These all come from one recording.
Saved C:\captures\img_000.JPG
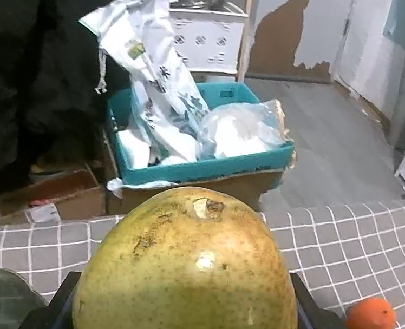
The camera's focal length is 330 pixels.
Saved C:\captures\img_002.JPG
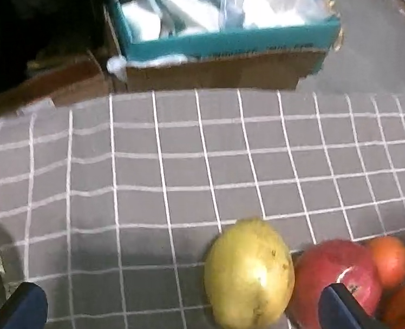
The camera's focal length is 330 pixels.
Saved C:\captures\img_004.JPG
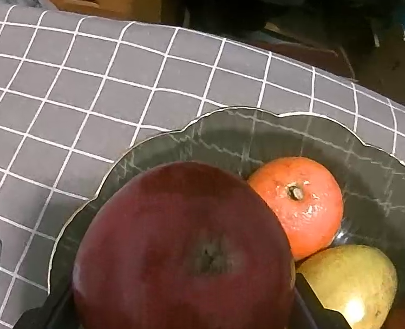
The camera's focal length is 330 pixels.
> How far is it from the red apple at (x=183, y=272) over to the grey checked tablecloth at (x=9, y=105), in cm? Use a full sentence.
The real-world distance between the red apple at (x=183, y=272) and the grey checked tablecloth at (x=9, y=105) is approximately 22.8 centimeters.
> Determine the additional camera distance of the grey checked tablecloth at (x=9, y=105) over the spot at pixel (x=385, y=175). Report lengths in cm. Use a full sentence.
The depth of the grey checked tablecloth at (x=9, y=105) exceeds that of the spot at pixel (x=385, y=175) by 3.1 centimeters.
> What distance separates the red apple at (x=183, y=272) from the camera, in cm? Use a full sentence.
The red apple at (x=183, y=272) lies at roughly 7.3 centimeters from the camera.
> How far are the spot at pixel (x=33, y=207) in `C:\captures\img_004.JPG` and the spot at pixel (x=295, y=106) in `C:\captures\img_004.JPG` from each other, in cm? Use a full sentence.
The actual distance between the spot at pixel (x=33, y=207) in `C:\captures\img_004.JPG` and the spot at pixel (x=295, y=106) in `C:\captures\img_004.JPG` is close to 20.5 centimeters.
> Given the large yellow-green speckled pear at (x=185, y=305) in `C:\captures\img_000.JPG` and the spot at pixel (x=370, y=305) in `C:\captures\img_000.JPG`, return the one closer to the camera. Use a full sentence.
Of the large yellow-green speckled pear at (x=185, y=305) in `C:\captures\img_000.JPG` and the spot at pixel (x=370, y=305) in `C:\captures\img_000.JPG`, the shallower in depth is the large yellow-green speckled pear at (x=185, y=305) in `C:\captures\img_000.JPG`.
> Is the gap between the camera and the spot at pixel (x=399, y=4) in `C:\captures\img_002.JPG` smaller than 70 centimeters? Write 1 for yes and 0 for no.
0
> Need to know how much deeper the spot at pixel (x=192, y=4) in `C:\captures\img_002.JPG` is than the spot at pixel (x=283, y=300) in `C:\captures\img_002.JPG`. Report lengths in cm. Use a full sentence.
The distance from the camera to the spot at pixel (x=192, y=4) in `C:\captures\img_002.JPG` minus the distance to the spot at pixel (x=283, y=300) in `C:\captures\img_002.JPG` comes out to 28.6 centimeters.
